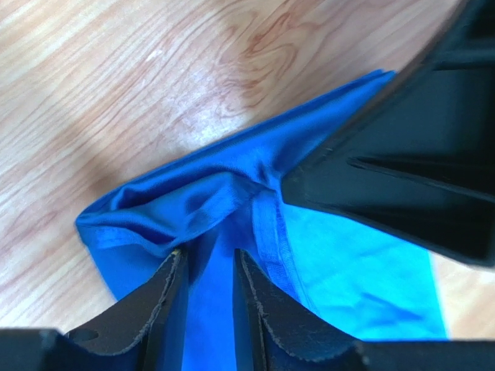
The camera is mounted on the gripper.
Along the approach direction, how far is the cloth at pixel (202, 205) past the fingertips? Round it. 3 centimeters forward.
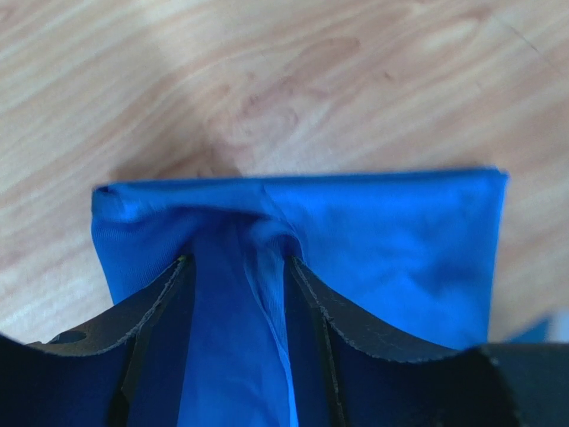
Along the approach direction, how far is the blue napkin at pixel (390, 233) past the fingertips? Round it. 2 centimeters forward.
